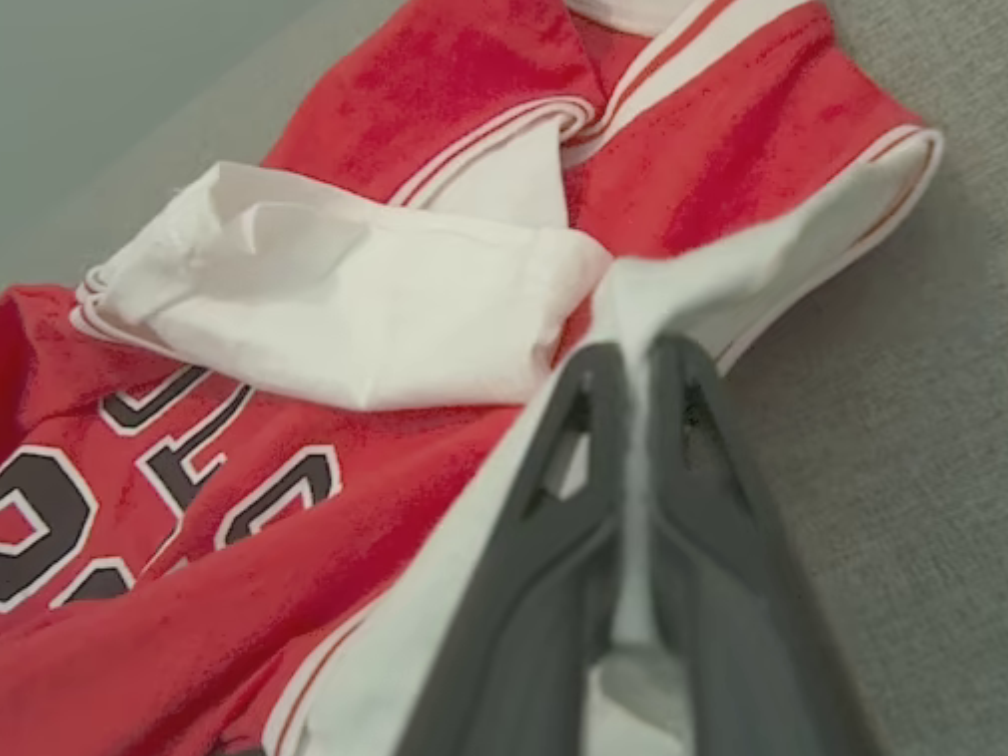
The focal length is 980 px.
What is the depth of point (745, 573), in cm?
7.5
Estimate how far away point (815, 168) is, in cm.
20.0
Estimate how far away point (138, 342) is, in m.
0.25
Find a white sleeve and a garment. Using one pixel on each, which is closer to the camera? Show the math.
White sleeve: pixel (358, 302), depth ≈ 22.9 cm
Garment: pixel (74, 531), depth ≈ 26.8 cm
Compare the depths: 22.9 < 26.8
Closer to the camera: white sleeve
